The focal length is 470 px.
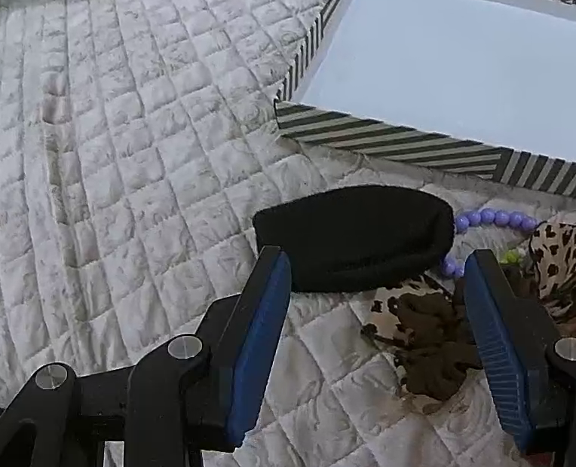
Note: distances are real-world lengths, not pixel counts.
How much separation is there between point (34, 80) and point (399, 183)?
0.348 m

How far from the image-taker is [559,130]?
28.9cm

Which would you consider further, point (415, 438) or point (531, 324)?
point (415, 438)

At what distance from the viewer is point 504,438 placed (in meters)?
0.199

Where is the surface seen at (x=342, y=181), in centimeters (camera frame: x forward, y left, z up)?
(29.4, -3.5, 3.3)

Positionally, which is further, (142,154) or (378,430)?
(142,154)

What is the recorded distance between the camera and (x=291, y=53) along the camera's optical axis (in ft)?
1.192

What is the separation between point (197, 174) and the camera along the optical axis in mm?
307

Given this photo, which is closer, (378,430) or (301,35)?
(378,430)

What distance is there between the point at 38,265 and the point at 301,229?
18.2cm

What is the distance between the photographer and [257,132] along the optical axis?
0.323 meters

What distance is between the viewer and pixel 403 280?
0.238m

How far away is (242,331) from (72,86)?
0.371 meters

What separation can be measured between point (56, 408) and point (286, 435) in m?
0.168

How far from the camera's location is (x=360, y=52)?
1.150 feet

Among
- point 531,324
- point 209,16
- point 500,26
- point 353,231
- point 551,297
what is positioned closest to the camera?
point 531,324

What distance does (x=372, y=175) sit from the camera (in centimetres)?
29.2

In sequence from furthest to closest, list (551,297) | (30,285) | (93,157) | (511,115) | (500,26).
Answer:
(500,26), (93,157), (511,115), (30,285), (551,297)

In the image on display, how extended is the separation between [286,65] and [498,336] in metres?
0.315

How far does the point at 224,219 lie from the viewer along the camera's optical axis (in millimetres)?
284

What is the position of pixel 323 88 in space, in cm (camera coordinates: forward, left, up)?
(33.4, -2.5, 10.8)

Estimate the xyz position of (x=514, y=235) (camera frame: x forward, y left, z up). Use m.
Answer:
(0.258, -0.136, -0.004)

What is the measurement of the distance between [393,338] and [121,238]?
17.6 cm
